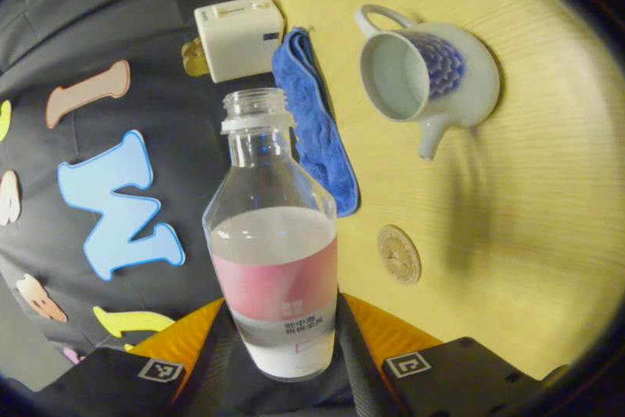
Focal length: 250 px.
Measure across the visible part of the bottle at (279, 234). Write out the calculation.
Physical size ≈ 5.6 cm
Endpoints: (206, 236), (336, 234)
Apparent size = √((336 - 206)² + (236 - 234)²) = 130 px
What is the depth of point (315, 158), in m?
0.435
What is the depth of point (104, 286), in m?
0.546
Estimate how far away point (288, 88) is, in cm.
39.8
